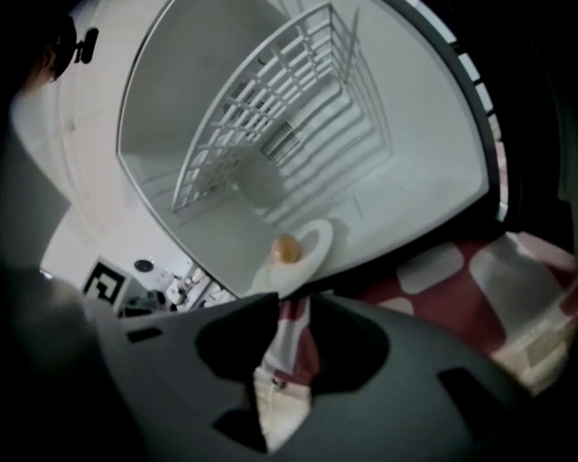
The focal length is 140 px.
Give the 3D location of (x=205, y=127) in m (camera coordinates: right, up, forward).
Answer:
(-0.096, 0.110, 0.115)

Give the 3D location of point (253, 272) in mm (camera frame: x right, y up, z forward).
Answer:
(-83, -97, 275)

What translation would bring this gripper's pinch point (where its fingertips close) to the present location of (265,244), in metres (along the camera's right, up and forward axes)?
(-0.062, 0.008, 0.236)

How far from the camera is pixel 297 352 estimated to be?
13.2 cm

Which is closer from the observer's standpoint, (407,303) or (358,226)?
(407,303)

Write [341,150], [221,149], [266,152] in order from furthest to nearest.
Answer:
[266,152], [341,150], [221,149]

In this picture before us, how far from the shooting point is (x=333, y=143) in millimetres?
243

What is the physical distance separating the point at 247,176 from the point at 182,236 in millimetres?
210

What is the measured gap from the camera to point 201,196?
26.3 centimetres

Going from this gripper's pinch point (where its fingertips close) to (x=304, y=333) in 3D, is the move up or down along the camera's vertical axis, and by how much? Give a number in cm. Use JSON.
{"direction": "down", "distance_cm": 8.5}

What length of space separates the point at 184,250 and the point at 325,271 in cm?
23.6

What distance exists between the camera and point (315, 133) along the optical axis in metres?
0.243

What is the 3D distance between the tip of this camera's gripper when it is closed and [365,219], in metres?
0.128

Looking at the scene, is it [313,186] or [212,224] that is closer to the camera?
[212,224]

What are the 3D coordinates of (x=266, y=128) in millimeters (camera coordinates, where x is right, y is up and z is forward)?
(-49, 191, 227)

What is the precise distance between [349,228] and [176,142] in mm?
439

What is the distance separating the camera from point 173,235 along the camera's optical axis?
193 millimetres

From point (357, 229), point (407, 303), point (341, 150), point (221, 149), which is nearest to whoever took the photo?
point (407, 303)

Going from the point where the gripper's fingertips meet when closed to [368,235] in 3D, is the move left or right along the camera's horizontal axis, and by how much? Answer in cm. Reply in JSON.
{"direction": "right", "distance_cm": 9.0}

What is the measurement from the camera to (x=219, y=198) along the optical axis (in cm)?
30.1

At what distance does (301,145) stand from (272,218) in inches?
7.95

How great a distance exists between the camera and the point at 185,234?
0.684 ft

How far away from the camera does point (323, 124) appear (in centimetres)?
22.9

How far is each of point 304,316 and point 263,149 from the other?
33.8cm

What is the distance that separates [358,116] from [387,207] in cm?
19.8

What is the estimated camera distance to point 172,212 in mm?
202
